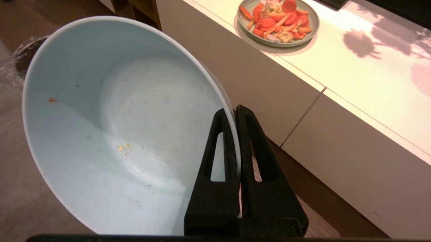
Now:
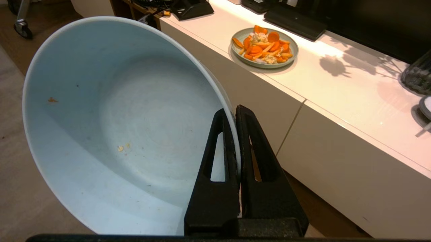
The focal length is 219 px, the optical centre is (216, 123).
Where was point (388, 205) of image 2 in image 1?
[407, 206]
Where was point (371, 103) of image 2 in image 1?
[403, 93]
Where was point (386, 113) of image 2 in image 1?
[421, 106]
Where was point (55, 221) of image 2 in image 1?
[53, 207]
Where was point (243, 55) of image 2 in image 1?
[252, 30]
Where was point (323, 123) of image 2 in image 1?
[344, 116]
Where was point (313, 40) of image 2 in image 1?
[336, 9]
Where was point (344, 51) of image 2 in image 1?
[374, 24]
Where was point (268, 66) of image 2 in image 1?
[282, 44]
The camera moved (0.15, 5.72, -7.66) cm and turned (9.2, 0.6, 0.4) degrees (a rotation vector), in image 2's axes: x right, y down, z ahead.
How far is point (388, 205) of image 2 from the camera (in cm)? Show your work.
Same point in image 1: (407, 206)
Lens distortion: small
Without the rotation = (407, 206) rotated by (-9.2, -0.6, -0.4) degrees = (418, 247)
Disparity in y = 247 - 205 = 42 px
Pixels from centre = 247 - 123 = 124 px
Depth = (focal length × move down - pixels from centre × move ahead) / disparity = (219 × 5.72 - 124 × (-7.66)) / 42 = (1252.68 - (-949.84)) / 42 = 2202.52 / 42 = 52.4 cm
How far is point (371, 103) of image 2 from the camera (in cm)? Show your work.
Same point in image 1: (403, 93)
Lens distortion: small
Without the rotation = (403, 93) rotated by (-9.2, -0.6, -0.4) degrees = (397, 127)
Disparity in x = 397 - 371 = 26 px
Pixels from centre = 397 - 216 = 181 px
Depth = (focal length × move right - pixels from centre × move ahead) / disparity = (219 × 0.15 - 181 × (-7.66)) / 26 = (32.85 - (-1386.46)) / 26 = 1419.31 / 26 = 54.6 cm
